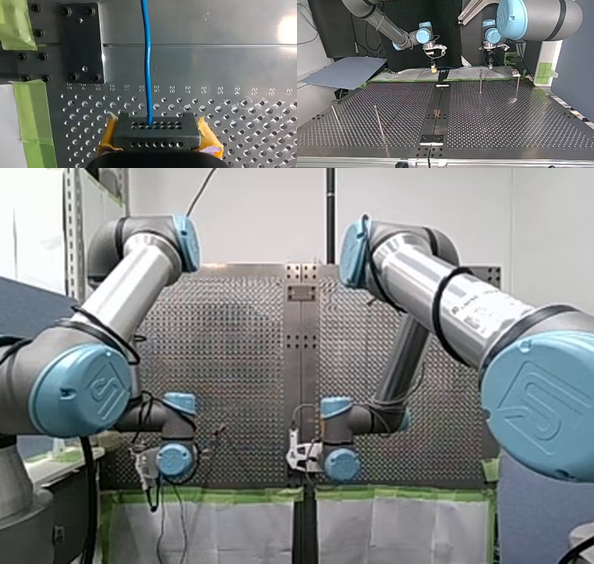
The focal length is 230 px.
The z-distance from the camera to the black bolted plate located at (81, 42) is 299mm.
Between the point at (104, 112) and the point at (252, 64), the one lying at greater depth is the point at (104, 112).
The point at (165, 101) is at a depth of 306mm.
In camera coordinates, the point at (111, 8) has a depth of 286mm.
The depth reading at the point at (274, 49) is 270mm.
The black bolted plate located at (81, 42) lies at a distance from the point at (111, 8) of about 57mm.
